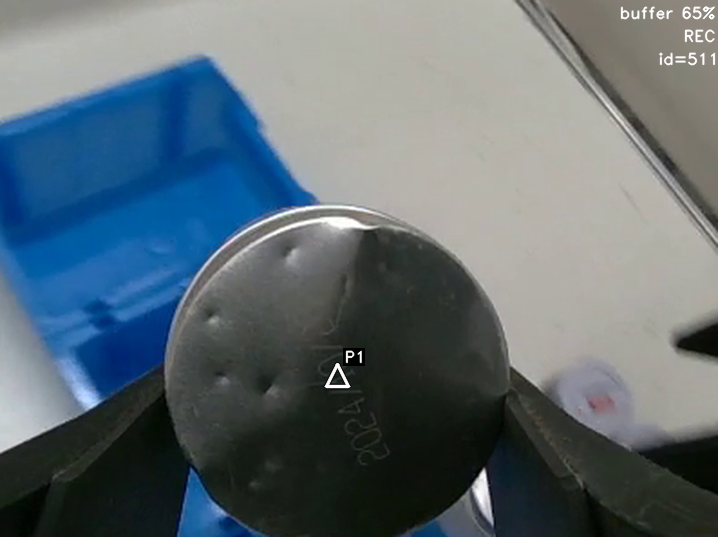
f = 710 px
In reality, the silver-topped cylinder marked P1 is 57 millimeters wide.
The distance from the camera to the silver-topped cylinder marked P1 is 118 millimeters.
